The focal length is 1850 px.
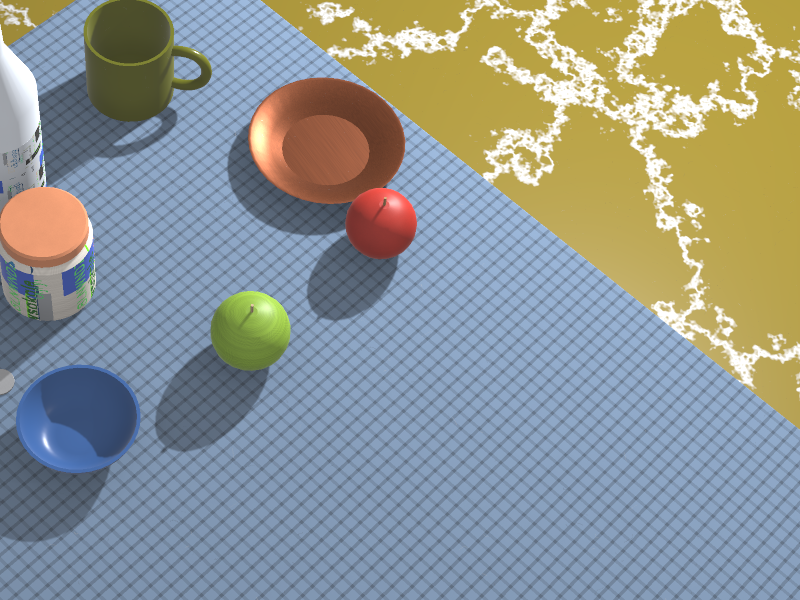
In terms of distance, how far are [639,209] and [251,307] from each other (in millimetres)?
1197

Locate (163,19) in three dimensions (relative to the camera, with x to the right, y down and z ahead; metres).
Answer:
(-0.217, -0.257, 1.698)

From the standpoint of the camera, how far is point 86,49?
5.488 feet

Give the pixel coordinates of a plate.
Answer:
(326,140)

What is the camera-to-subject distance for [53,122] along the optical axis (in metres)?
1.71

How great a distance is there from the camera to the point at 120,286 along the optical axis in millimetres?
1627

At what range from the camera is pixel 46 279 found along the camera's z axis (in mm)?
1539

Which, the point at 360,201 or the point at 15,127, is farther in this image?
the point at 360,201

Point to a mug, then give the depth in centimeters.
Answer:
(134, 43), 174.9 centimeters

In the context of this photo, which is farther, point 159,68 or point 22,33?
point 22,33

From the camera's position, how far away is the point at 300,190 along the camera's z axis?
66.29 inches

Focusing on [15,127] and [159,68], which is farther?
[159,68]

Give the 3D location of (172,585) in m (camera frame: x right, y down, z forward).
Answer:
(-0.182, 0.229, 1.483)

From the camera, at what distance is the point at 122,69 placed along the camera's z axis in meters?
1.66

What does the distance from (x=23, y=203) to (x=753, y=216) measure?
4.530ft

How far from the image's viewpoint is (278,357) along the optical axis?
1572 mm

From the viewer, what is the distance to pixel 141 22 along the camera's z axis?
172.2 centimetres

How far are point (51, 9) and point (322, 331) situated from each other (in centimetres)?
127.0

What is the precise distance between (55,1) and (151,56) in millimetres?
1033
